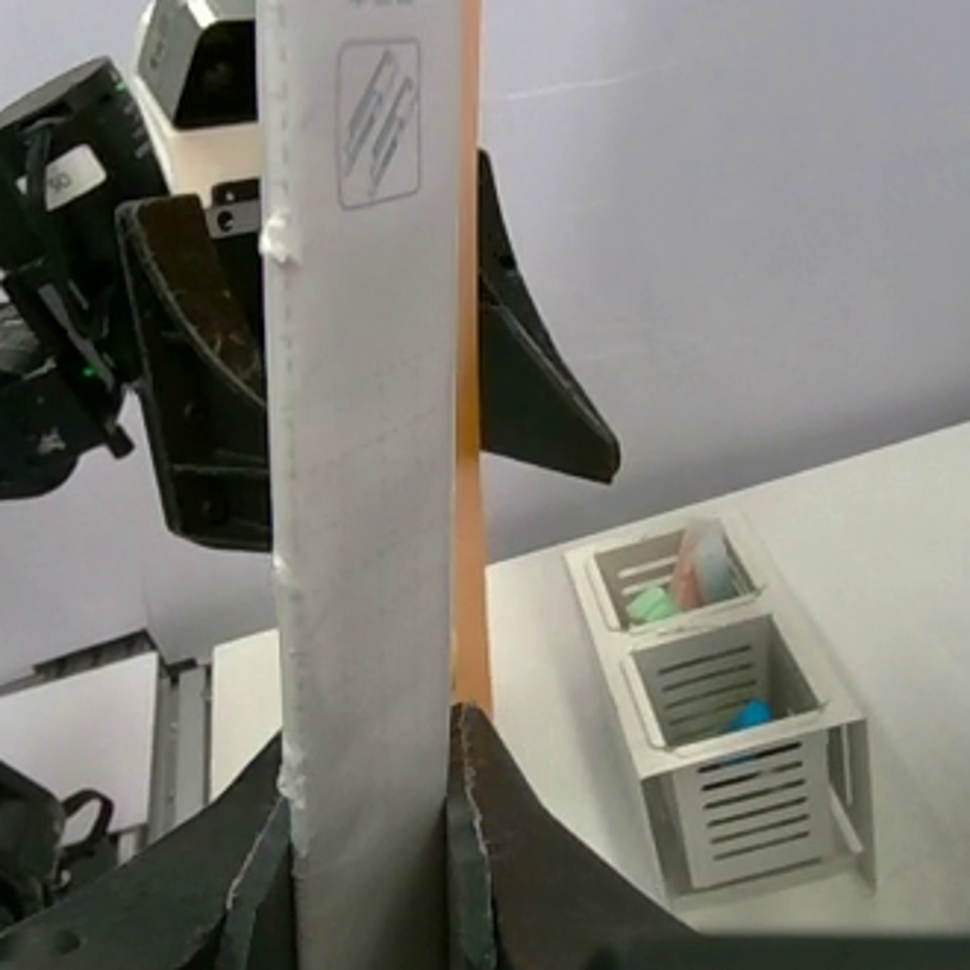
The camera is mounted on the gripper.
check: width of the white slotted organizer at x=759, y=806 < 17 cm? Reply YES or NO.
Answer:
YES
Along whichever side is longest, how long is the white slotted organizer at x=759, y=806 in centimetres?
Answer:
21.3 cm
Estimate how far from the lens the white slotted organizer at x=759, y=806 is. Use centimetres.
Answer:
56.5 cm
